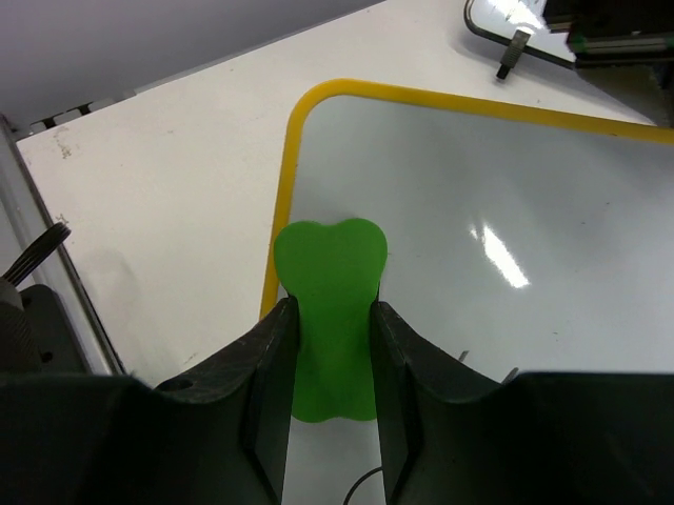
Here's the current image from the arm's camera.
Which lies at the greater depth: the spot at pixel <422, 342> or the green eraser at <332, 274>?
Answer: Looks like the green eraser at <332, 274>.
